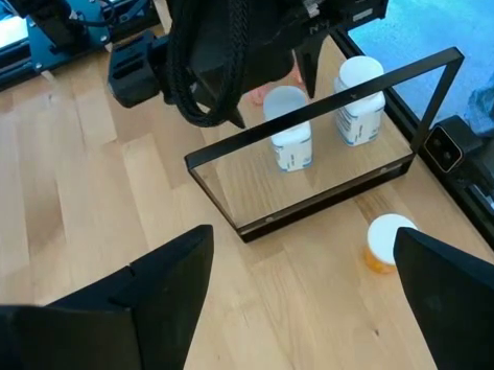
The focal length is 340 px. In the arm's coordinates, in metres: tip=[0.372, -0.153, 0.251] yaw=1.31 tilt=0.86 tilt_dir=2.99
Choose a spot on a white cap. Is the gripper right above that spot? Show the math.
White cap: at (381, 234)
Spot straight below the gripper: (319, 330)
Offset right in the image ~ 0.061 m
Offset up in the image ~ 0.070 m
Image right, in the arm's axes = (cos(yaw), sin(yaw)) = (cos(1.31), sin(1.31)) = (0.258, 0.966)
Image up, in the arm's axes = (-sin(yaw), cos(yaw)) = (-0.966, 0.258)
Move = offset right * image right + offset up * image up = 0.061 * (0.258, 0.966) + 0.070 * (-0.966, 0.258) = (-0.052, 0.077) m
New position = tip + move = (0.372, -0.153) + (-0.052, 0.077) = (0.320, -0.076) m
Length of the move = sqrt((-0.052)**2 + 0.077**2) = 0.093 m
Lined up (within 0.02 m)? 0.093 >= 0.02, so no
